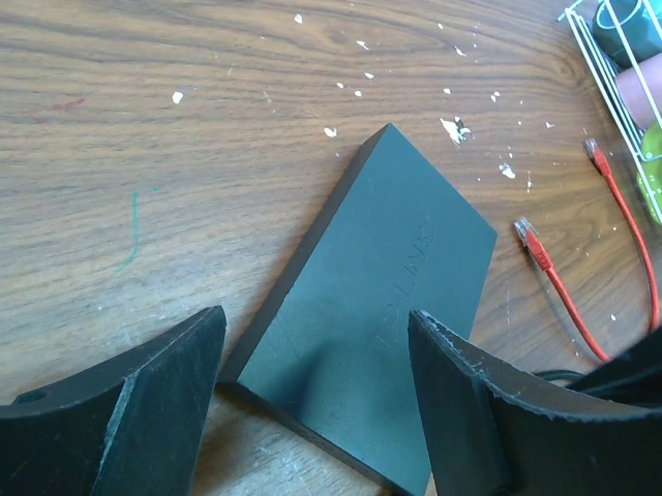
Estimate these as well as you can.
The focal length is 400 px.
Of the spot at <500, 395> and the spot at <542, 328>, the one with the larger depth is the spot at <542, 328>.
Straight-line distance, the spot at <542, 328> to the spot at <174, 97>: 0.285 m.
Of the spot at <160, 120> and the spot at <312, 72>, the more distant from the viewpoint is the spot at <312, 72>.
